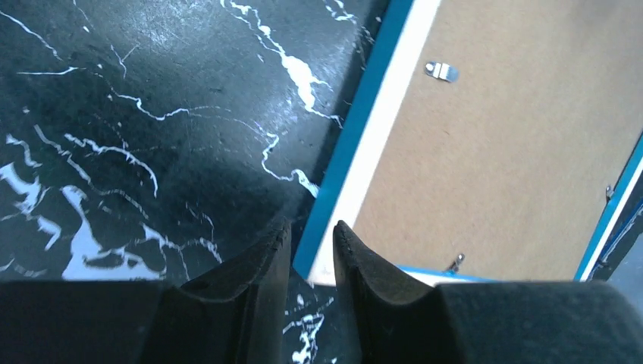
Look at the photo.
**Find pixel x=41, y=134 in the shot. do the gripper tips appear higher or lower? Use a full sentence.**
The gripper tips are lower in the shot.

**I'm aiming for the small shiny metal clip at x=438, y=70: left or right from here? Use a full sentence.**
Relative to the end effector, the small shiny metal clip at x=438, y=70 falls on the right.

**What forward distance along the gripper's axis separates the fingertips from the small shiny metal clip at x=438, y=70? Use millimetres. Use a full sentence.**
To be level with the small shiny metal clip at x=438, y=70, the gripper must still advance 88 mm.

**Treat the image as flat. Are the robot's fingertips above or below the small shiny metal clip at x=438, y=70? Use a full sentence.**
In the image, the robot's fingertips are below the small shiny metal clip at x=438, y=70.

